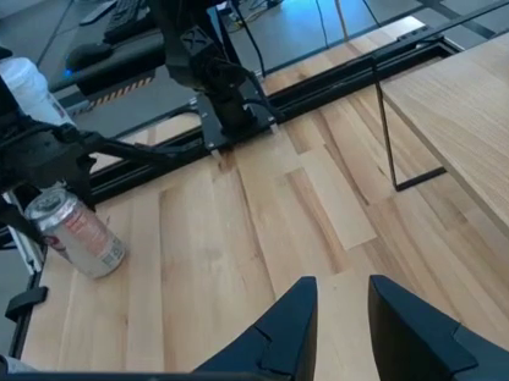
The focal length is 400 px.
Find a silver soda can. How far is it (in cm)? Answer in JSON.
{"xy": [76, 233], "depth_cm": 49.8}
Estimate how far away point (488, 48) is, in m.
0.39
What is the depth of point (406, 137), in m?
0.57
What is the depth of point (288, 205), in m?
0.54
